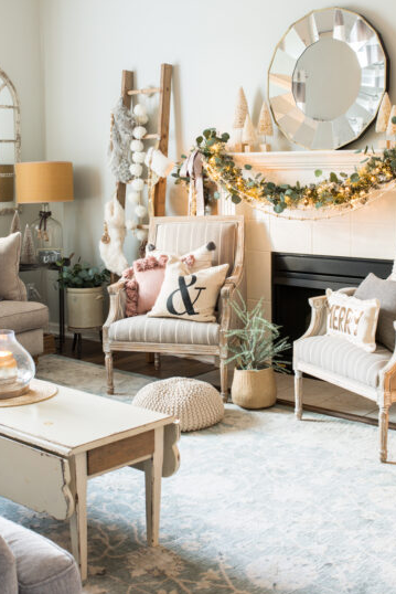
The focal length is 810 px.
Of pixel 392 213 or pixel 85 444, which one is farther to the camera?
pixel 392 213

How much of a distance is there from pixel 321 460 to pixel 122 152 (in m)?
2.77

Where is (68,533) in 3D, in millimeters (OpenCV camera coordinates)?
(-452, 826, 2868)

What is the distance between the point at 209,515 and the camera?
3010 millimetres

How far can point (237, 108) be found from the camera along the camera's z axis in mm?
4764

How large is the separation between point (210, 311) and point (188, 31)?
75.6 inches

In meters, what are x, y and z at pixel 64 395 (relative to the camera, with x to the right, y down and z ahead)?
(-0.50, 0.37, 3.02)

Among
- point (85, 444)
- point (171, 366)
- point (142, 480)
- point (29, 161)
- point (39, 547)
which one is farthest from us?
point (29, 161)

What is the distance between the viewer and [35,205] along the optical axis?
620 centimetres

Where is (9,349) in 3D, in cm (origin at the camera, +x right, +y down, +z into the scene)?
(-68, 19, 292)

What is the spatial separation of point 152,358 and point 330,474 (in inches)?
86.2

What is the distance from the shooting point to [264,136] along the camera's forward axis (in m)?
4.86

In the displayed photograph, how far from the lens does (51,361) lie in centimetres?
535

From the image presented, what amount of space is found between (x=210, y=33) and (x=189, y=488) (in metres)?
3.02

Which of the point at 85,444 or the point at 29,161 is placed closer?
the point at 85,444

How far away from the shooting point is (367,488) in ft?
10.6

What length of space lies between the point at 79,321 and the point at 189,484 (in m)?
2.47

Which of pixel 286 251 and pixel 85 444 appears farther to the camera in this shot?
pixel 286 251

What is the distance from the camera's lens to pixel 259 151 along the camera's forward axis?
4873 mm

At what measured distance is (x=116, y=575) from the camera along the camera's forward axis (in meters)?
2.59

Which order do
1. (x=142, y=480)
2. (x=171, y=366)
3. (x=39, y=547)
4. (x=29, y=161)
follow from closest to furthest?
(x=39, y=547), (x=142, y=480), (x=171, y=366), (x=29, y=161)

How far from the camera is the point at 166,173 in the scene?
5.21 metres

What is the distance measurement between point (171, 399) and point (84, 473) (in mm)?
1385
